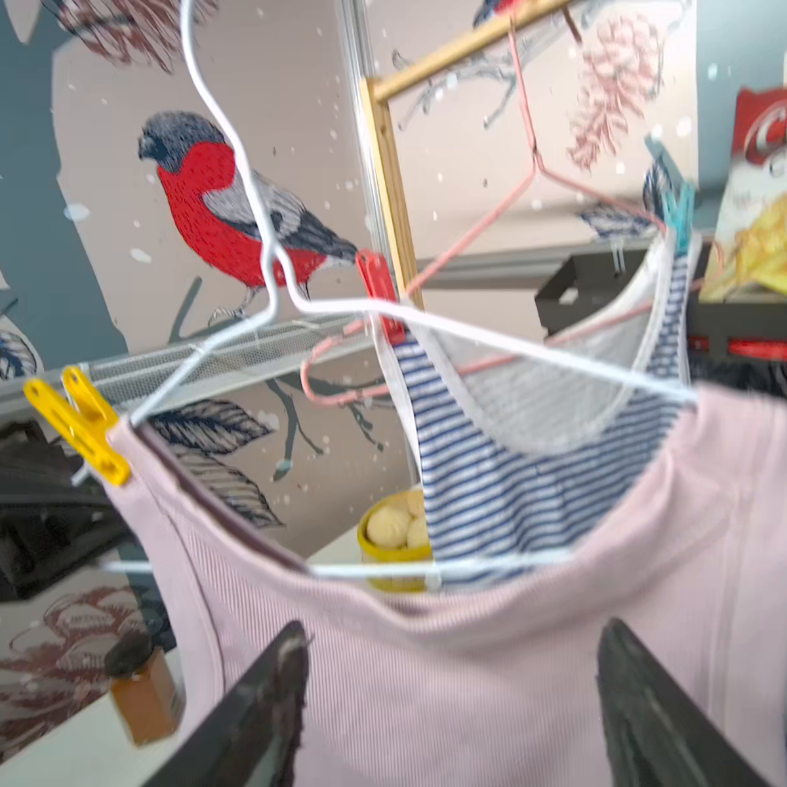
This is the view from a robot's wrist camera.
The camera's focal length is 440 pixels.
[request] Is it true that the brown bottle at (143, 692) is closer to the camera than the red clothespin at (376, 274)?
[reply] no
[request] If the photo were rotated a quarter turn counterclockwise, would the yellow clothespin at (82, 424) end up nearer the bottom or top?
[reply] bottom
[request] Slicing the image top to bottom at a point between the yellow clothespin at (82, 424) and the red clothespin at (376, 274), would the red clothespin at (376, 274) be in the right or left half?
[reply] right
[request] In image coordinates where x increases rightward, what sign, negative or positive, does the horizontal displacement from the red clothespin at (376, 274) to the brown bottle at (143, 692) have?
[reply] negative
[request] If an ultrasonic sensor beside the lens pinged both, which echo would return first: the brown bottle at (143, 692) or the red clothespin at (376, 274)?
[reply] the red clothespin
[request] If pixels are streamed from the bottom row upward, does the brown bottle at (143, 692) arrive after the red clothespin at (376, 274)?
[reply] no
